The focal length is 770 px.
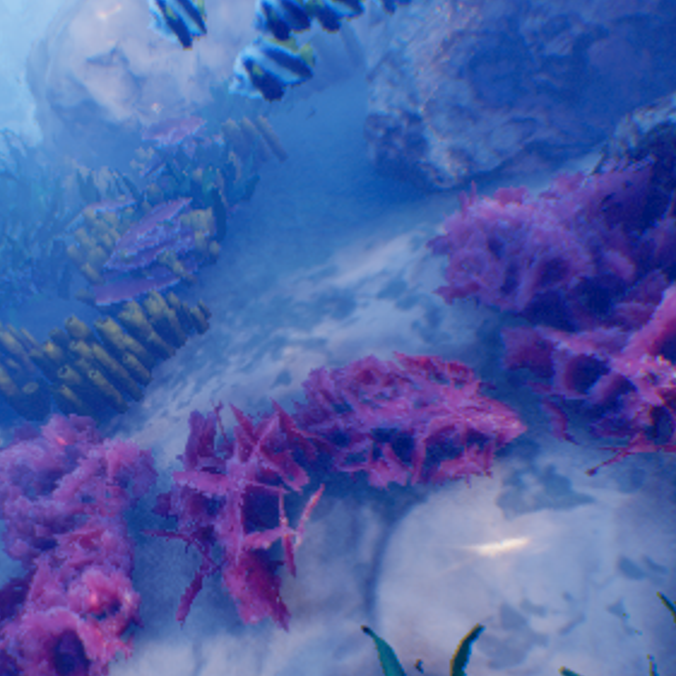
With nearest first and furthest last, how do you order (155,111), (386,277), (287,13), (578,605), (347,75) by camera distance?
1. (578,605)
2. (287,13)
3. (386,277)
4. (347,75)
5. (155,111)

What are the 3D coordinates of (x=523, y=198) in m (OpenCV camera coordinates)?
(1.17, -0.89, 5.85)

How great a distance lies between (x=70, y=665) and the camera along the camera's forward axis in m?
4.43

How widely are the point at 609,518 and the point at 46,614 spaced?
3294 millimetres

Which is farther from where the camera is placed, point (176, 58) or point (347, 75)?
point (176, 58)

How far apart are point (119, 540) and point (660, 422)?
135 inches

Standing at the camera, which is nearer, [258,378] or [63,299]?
[258,378]

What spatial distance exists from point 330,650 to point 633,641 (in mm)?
1501

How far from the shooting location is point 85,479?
5.72 metres

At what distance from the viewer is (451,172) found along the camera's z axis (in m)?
7.65

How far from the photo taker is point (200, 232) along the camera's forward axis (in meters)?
8.17

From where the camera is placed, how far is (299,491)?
502cm

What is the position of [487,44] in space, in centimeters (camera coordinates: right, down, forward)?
(127, -269, 832)

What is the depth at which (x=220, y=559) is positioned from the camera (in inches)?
180

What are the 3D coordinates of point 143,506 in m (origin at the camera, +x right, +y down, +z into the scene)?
(-1.52, 1.31, 5.71)

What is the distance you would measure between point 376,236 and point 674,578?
13.4 feet

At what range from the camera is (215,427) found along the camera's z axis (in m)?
5.50

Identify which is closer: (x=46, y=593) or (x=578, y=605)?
(x=578, y=605)

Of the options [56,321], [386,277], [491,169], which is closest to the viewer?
[386,277]

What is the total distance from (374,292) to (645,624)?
343 cm

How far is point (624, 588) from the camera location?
4185 mm

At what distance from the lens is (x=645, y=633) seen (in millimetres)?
3987

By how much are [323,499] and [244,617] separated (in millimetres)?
1113
